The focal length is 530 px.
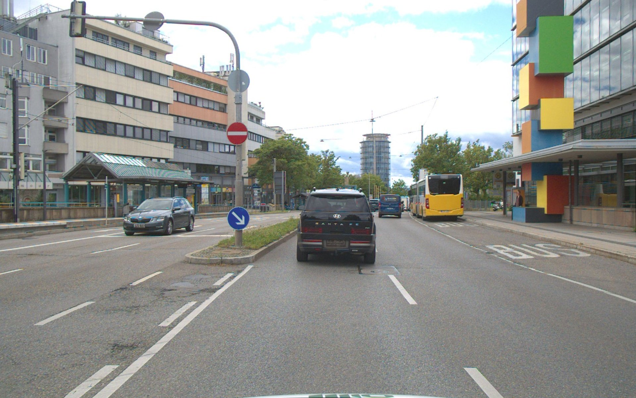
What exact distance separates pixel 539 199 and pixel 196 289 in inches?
1026

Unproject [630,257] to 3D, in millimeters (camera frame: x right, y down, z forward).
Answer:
(7573, 1458, 13162)

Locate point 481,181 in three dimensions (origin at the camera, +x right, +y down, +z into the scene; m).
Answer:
(19.10, -1.68, 64.40)

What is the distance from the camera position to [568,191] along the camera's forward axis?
29.1 metres

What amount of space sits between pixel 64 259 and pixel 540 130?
25.3 metres

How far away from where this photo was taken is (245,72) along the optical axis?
47.3 feet

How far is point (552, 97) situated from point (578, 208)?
6.28 m

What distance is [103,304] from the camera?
7733mm

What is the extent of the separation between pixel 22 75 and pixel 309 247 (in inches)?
2344

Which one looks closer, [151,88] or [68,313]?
[68,313]

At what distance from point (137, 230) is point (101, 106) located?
51.4m

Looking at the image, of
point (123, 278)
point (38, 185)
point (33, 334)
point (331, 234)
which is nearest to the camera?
point (33, 334)

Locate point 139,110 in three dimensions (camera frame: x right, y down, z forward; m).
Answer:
(-24.78, -10.94, 72.35)

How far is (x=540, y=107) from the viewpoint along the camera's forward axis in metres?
29.2

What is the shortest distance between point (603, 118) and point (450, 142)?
70.8 feet

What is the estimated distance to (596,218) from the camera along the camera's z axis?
25.3m

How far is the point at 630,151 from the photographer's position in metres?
22.7

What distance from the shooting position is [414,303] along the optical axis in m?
7.93

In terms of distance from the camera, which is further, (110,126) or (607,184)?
(110,126)

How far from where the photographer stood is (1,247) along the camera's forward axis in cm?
1684

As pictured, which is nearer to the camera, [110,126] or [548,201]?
[548,201]

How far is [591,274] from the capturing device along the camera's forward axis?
1142 centimetres

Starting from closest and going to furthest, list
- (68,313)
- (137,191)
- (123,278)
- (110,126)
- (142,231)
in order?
(68,313) < (123,278) < (142,231) < (137,191) < (110,126)
